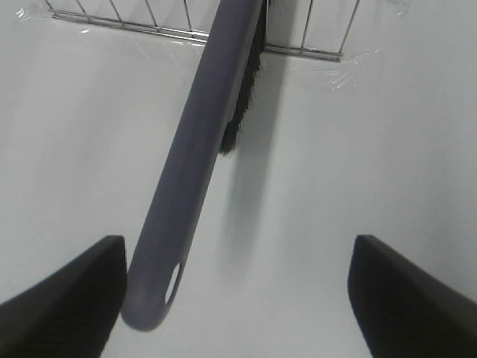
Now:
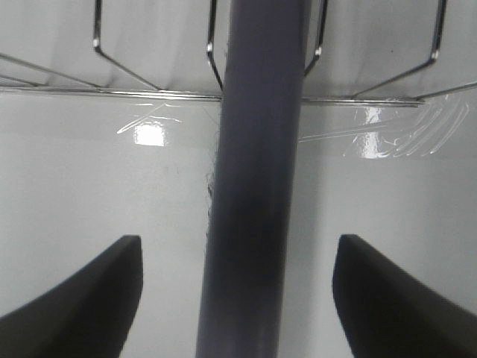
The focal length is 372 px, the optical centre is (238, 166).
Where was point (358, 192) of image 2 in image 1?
[303, 108]
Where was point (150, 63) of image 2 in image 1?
[187, 21]
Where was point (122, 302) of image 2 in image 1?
on the gripper
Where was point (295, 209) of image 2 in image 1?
[261, 115]
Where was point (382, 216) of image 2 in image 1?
[317, 125]
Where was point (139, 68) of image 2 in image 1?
[179, 23]
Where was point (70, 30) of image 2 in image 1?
out of view
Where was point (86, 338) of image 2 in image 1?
on the gripper
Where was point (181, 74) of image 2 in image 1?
[203, 29]
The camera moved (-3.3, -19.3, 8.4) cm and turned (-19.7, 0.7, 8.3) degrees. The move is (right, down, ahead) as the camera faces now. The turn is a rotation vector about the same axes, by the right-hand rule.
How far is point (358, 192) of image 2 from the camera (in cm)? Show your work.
Same point in image 1: (303, 108)
Lens distortion: small
Without the rotation = (303, 108) rotated by (19.7, -0.7, -8.3) degrees = (286, -46)
Shift in y = -46 − 192 = -238 px
Pixels from centre = -46 − 166 = -212 px
Depth = (focal length × move down − pixels from centre × move ahead) / shift = (372 × (-19.3) − (-212) × 8.4) / (-238) = (-7179.6 − (-1780.8)) / (-238) = -5398.8 / (-238) = 22.7 cm
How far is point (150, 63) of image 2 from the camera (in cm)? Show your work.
Same point in image 1: (187, 21)
Lens distortion: small
Without the rotation = (187, 21) rotated by (19.7, -0.7, -8.3) degrees = (134, -145)
Shift in y = -145 − 63 = -208 px
Pixels from centre = -145 − 166 = -311 px
Depth = (focal length × move down − pixels from centre × move ahead) / shift = (372 × (-19.3) − (-311) × 8.4) / (-208) = (-7179.6 − (-2612.4)) / (-208) = -4567.2 / (-208) = 22.0 cm
